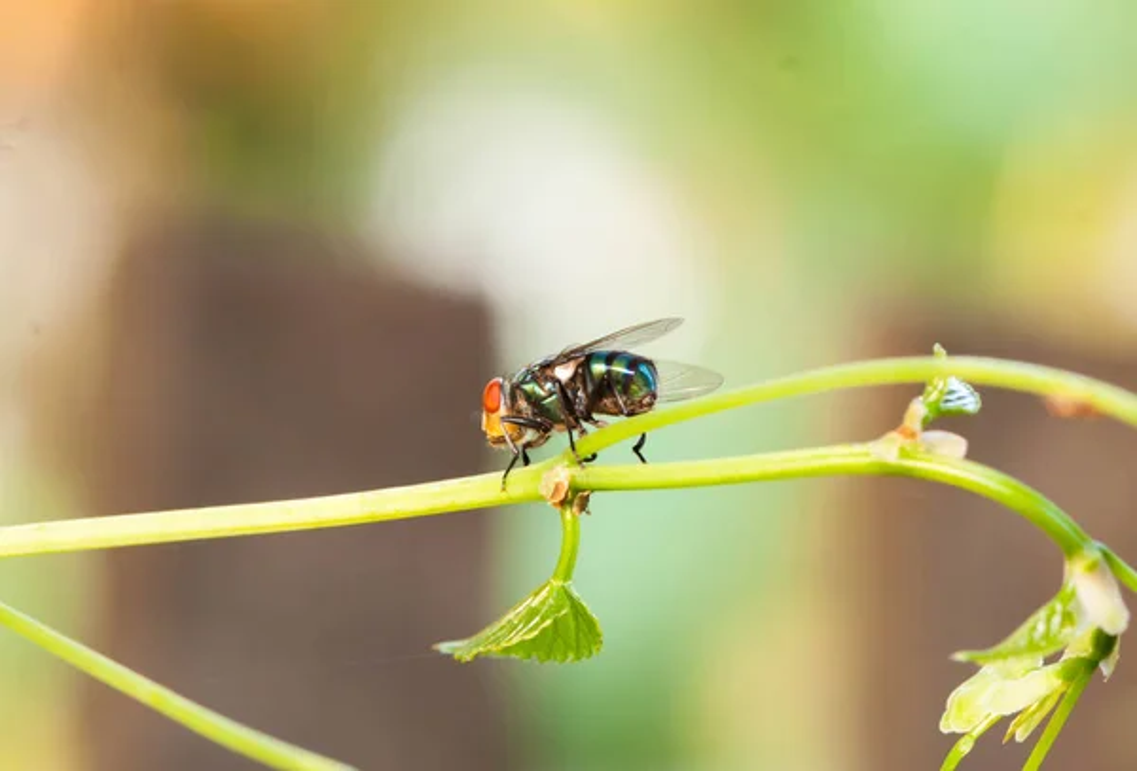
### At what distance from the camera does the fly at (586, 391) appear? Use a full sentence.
The fly at (586, 391) is at a depth of 0.09 m.

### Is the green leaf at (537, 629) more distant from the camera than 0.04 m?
yes

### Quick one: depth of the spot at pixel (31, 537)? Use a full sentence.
Measured from the camera, the spot at pixel (31, 537) is 0.07 m away.

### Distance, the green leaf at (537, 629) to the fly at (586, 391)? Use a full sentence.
The distance of the green leaf at (537, 629) from the fly at (586, 391) is about 0.02 m.

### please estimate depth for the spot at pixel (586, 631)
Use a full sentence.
Measured from the camera, the spot at pixel (586, 631) is 0.08 m away.

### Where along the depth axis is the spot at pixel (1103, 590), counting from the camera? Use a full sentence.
From where the picture was taken, the spot at pixel (1103, 590) is about 0.06 m away.

